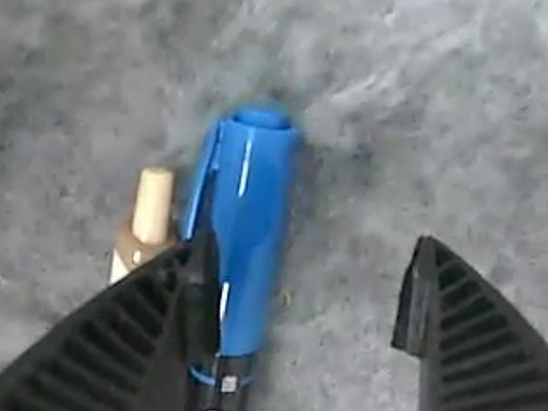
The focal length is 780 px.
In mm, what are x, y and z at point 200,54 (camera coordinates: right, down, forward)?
(-12, -25, 130)

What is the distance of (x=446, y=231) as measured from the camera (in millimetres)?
136

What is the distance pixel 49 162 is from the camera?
0.137 m

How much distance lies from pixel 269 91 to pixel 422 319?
0.045 m

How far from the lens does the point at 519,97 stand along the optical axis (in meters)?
0.130

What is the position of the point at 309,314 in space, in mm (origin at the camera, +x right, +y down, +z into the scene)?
(6, 19, 142)

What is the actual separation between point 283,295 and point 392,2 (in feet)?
0.179

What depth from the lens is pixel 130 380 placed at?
3.93 inches

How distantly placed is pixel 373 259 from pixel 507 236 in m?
0.023

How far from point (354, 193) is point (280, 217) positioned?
0.047 ft

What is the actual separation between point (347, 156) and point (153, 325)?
0.147ft

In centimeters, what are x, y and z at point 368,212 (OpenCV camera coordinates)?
(1.6, 0.1, 13.6)

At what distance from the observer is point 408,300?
0.389ft

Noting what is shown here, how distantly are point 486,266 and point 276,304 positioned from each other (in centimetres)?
3.7

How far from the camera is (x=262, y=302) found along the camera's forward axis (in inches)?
5.24

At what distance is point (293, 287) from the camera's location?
5.52 inches

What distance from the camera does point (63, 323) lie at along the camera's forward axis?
10.4cm

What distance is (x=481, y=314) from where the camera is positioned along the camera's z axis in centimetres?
11.0
